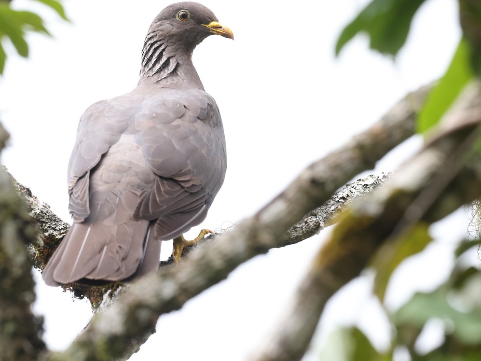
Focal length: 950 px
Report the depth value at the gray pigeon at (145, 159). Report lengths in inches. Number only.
41.4

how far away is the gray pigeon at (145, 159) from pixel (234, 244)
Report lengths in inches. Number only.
18.0

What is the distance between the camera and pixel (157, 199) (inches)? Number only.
39.9

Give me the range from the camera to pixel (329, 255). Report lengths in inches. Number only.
22.8

